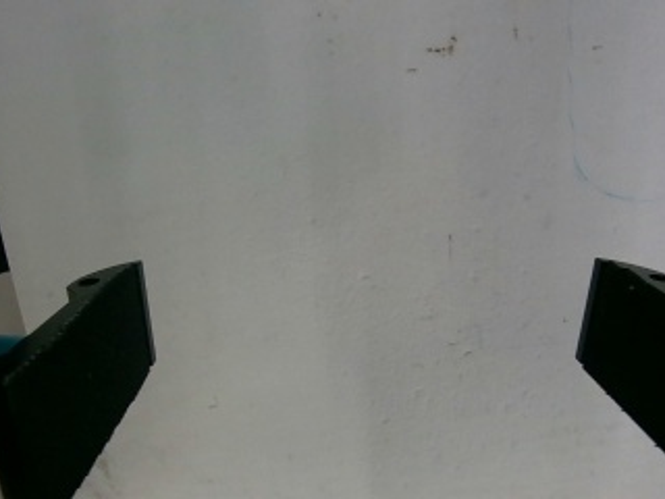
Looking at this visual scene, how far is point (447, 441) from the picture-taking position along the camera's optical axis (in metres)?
0.260

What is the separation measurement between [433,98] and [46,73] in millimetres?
195

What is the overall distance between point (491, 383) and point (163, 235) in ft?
0.645

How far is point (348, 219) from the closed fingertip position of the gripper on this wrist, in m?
0.125

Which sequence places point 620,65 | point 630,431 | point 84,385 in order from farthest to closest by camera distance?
point 630,431
point 620,65
point 84,385

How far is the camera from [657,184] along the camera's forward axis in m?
0.231

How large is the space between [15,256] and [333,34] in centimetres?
20.6

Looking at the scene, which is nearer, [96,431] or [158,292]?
[96,431]

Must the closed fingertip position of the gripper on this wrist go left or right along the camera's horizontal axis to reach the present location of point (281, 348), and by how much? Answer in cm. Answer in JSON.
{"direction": "left", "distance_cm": 3.3}

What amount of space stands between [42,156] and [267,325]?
0.485 feet

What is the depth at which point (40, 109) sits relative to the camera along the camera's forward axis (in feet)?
0.737

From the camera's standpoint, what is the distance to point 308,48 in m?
0.219

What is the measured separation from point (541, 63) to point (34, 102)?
9.99 inches

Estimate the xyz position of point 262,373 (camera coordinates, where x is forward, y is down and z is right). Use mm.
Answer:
(253, 70, -39)

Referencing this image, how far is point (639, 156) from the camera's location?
0.229m

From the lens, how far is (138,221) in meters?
0.236

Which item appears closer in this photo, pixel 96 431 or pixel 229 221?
pixel 96 431

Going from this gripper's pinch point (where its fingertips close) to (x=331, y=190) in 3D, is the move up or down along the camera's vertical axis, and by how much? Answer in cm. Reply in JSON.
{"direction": "up", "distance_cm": 3.7}

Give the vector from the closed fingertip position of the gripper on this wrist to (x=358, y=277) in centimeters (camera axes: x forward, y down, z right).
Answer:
(12.9, 0.9, 0.9)

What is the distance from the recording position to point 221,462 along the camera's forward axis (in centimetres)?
26.5

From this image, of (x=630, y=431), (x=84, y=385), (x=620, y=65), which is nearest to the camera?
(x=84, y=385)

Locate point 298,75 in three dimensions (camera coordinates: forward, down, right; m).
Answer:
(0.222, -0.085, -0.017)

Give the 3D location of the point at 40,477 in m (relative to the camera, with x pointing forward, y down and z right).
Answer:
(0.062, 0.032, -0.041)

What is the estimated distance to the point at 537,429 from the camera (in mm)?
258

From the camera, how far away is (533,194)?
232 mm

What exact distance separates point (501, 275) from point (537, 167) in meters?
0.058

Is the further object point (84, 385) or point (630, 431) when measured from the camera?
point (630, 431)
